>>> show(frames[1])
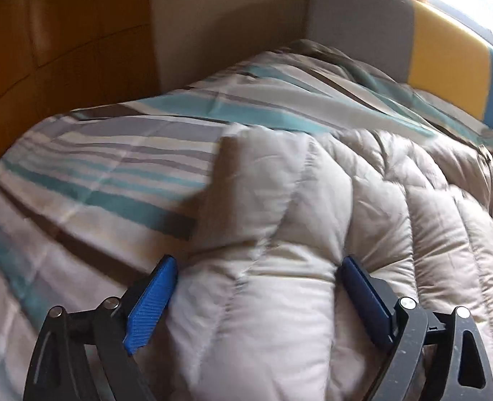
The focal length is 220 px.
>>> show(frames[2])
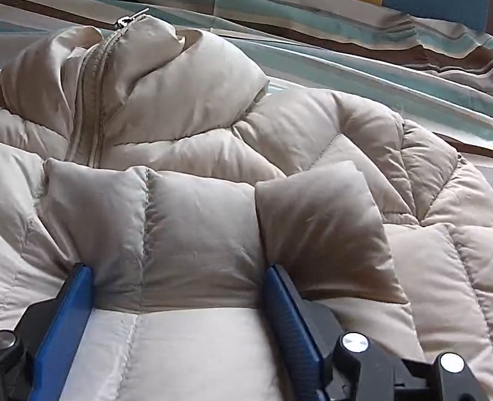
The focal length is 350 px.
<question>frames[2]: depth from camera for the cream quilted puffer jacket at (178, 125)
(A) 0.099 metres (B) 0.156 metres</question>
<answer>B</answer>
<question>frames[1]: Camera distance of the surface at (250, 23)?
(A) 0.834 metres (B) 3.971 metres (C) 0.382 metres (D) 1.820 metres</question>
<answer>A</answer>
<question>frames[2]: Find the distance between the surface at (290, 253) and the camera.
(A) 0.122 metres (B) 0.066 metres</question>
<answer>A</answer>
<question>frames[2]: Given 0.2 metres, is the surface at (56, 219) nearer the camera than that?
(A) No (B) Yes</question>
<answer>B</answer>
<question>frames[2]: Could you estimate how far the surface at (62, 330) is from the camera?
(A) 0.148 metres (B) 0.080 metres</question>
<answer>B</answer>
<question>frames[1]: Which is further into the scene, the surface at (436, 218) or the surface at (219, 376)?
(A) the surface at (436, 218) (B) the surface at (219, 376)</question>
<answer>A</answer>
